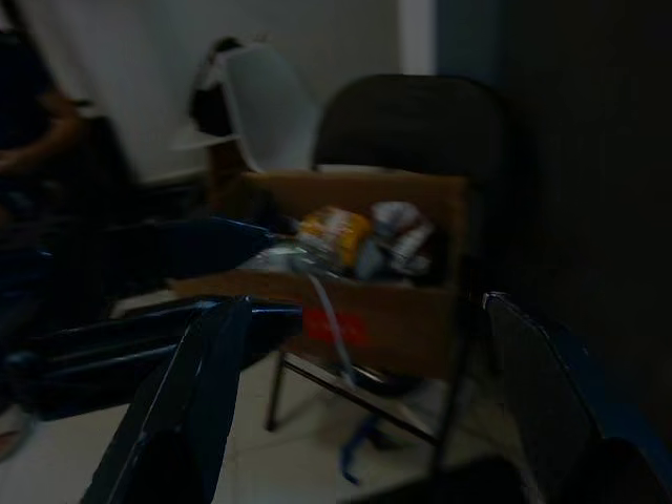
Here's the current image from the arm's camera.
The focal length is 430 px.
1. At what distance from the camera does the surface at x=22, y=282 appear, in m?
0.130 m.
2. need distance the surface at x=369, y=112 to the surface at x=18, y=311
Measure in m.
0.765 m.
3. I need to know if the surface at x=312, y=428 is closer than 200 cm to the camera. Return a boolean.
True
